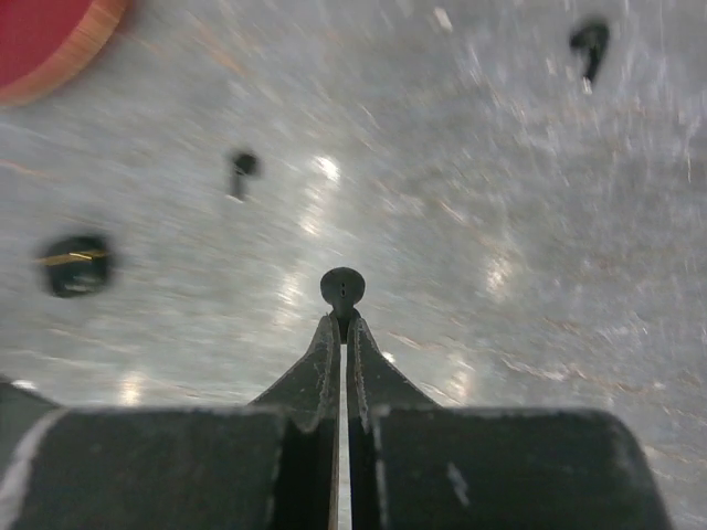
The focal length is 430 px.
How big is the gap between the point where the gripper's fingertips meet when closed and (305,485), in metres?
0.097

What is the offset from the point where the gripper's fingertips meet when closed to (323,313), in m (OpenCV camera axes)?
(-0.017, 0.010, 0.137)

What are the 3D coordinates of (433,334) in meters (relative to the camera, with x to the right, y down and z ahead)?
(0.052, 0.043, 0.271)

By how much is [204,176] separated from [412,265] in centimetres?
15.0

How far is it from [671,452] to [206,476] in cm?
30.9

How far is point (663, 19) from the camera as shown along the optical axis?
0.216m

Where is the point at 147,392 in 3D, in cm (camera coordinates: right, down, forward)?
(-15.7, 9.8, 33.1)

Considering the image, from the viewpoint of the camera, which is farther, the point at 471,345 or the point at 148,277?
the point at 148,277

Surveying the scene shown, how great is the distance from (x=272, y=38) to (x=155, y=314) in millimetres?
207

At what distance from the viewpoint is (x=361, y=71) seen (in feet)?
0.834

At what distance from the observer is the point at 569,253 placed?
245 mm

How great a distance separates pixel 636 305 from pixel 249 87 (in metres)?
0.264

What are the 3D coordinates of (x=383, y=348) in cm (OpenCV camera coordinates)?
(2.1, 5.3, 28.0)

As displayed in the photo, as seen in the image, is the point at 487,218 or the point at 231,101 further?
the point at 231,101

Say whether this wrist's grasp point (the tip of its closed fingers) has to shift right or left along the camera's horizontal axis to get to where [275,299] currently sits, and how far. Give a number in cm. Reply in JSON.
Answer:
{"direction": "left", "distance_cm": 4.9}

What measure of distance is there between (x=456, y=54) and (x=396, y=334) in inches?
6.64

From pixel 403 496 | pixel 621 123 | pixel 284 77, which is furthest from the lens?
pixel 284 77

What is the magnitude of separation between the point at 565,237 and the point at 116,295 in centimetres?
31.0

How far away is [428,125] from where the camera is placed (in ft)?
0.822

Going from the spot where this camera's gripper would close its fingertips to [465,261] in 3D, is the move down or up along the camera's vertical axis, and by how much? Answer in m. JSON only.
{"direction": "up", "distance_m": 0.024}

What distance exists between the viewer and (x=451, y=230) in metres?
0.258

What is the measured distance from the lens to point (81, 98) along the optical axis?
0.988ft

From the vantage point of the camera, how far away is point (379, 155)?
260mm

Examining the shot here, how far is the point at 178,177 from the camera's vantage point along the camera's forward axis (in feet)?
0.964

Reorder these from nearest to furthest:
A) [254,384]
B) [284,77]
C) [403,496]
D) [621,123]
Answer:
1. [403,496]
2. [621,123]
3. [284,77]
4. [254,384]

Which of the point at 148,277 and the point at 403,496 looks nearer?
the point at 403,496

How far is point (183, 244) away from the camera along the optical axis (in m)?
0.301
